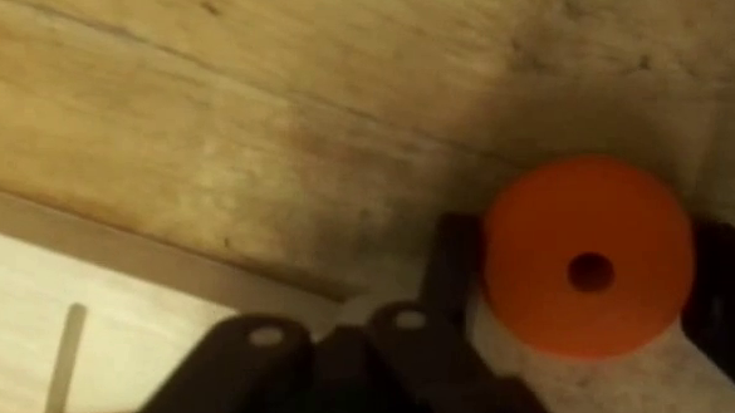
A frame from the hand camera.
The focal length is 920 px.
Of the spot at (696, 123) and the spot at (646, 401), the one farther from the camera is the spot at (646, 401).
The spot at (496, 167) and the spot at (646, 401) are 56 mm apart.
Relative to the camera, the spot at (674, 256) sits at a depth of 151 mm.
